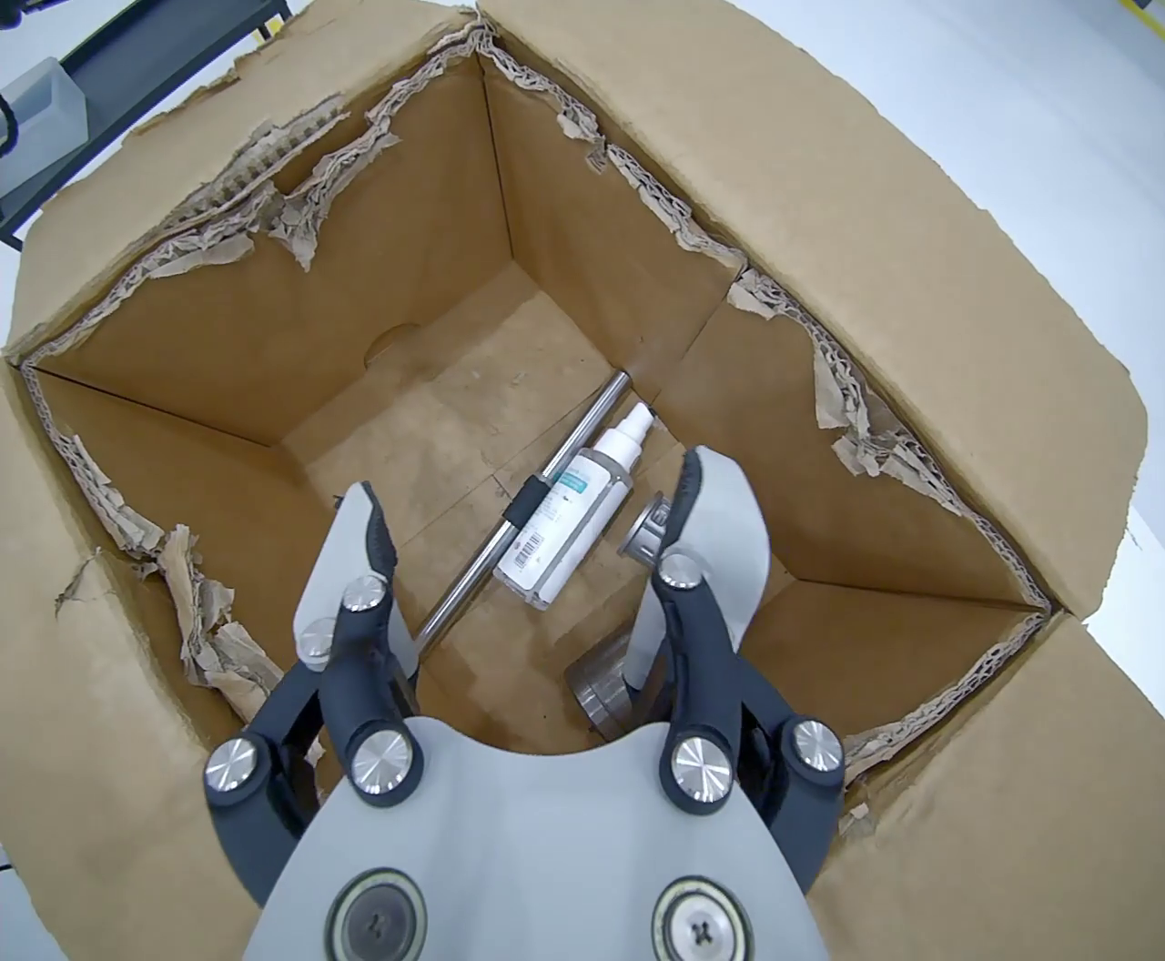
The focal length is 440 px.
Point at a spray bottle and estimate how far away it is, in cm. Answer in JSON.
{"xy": [584, 499], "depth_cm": 25.1}
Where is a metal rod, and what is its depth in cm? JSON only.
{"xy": [495, 545], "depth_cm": 27.4}
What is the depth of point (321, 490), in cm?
29.5
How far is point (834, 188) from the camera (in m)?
0.15
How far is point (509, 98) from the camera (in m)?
0.18
